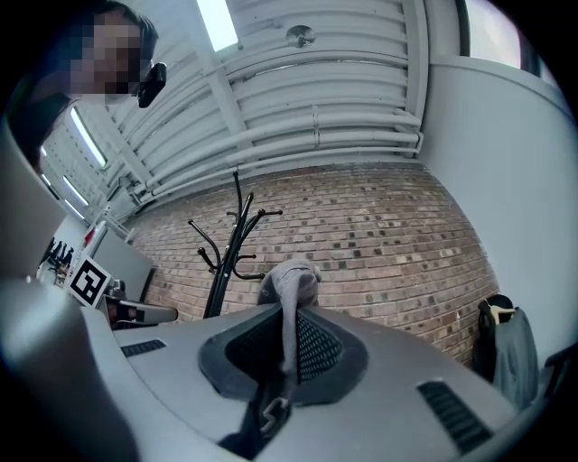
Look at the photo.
Estimate the real-world distance between the point at 321,291 and the point at 250,273.
[A] 24cm
[B] 40cm
[C] 9cm
[D] 15cm
B
Let me know the depth of the point at 244,299.
[A] 123cm
[B] 66cm
B
Please tell me the depth of the point at 368,146 as seen from the camera.
[A] 109cm
[B] 222cm
A
How far back from the lens is the point at 250,273?
[A] 351cm
[B] 161cm
[C] 74cm
C
What's the z-distance of the point at 185,194 from the camera?
[A] 78cm
[B] 159cm
B
camera to the point at 217,207 distance pls
[A] 120cm
[B] 31cm
[C] 61cm
[D] 16cm
A
Who is nearer to the camera, the point at 314,176 or the point at 321,291?
[A] the point at 321,291
[B] the point at 314,176
A
